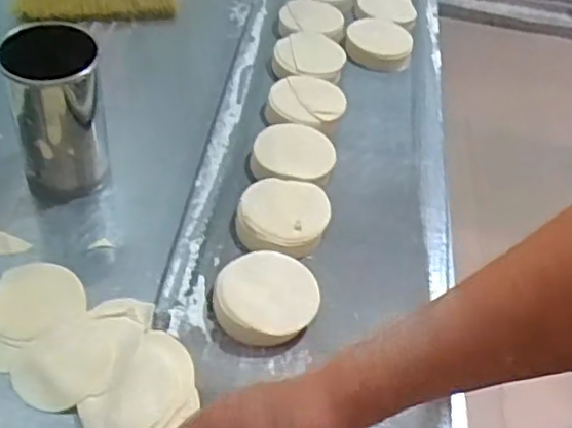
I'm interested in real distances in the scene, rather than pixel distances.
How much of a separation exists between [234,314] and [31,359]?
0.579 feet

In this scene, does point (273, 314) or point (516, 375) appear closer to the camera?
point (516, 375)

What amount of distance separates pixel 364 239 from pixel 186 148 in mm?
255

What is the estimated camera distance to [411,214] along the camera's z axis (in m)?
0.712

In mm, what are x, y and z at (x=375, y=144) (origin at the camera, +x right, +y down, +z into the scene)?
(105, -82, 778)

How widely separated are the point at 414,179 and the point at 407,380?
14.98 inches

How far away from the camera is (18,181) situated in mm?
677

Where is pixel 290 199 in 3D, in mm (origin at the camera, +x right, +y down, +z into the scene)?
(4, -14, 659)

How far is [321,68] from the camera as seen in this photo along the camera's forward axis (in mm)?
820

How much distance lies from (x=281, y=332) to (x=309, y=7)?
1.697ft

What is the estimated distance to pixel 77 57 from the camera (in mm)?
645

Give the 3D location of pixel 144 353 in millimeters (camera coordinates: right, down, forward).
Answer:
(-118, 116, 548)

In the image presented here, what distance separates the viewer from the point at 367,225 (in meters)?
0.682

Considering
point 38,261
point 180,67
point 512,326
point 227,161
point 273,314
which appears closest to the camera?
point 512,326

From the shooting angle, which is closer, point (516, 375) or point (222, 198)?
point (516, 375)

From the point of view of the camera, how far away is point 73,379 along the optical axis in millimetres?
545

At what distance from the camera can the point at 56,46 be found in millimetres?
641

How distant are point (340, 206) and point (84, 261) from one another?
0.861 ft

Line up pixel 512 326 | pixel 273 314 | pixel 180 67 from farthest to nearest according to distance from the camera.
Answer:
pixel 180 67 → pixel 273 314 → pixel 512 326

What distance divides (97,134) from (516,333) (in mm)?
490

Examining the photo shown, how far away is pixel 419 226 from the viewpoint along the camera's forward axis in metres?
0.702

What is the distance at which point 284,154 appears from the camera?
0.706m

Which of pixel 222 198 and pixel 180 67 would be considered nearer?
pixel 222 198
